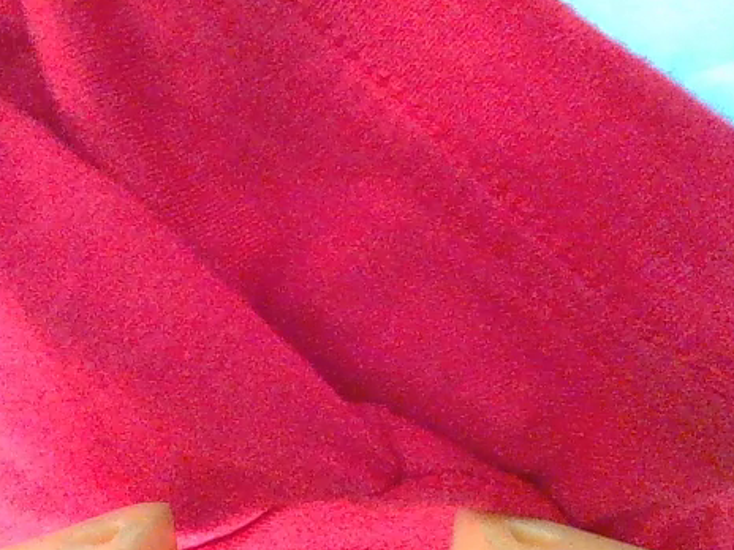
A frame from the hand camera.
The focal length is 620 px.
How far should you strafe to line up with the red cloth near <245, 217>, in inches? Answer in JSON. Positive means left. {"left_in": 0.4}
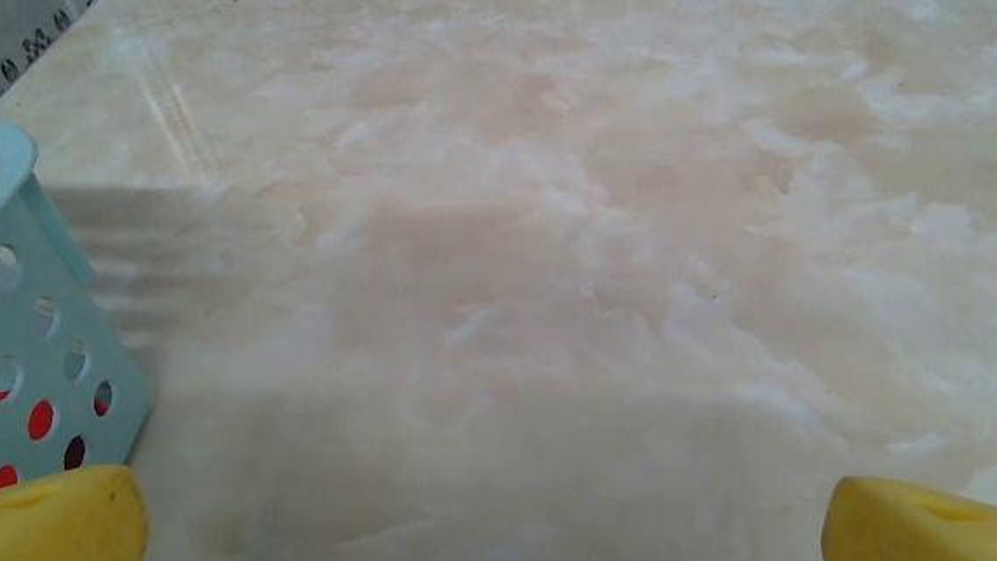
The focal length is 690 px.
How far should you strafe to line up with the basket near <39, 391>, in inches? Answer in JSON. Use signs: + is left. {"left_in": 3.6}
